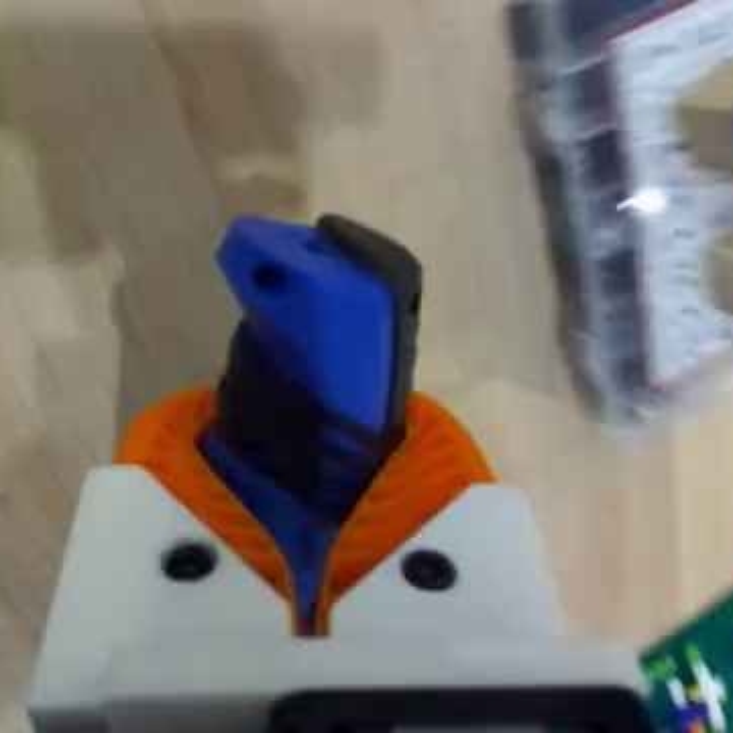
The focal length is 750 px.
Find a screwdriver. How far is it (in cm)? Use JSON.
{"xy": [316, 324], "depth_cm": 14.6}
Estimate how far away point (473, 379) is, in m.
0.332
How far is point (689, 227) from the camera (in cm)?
29.0
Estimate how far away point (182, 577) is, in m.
0.121
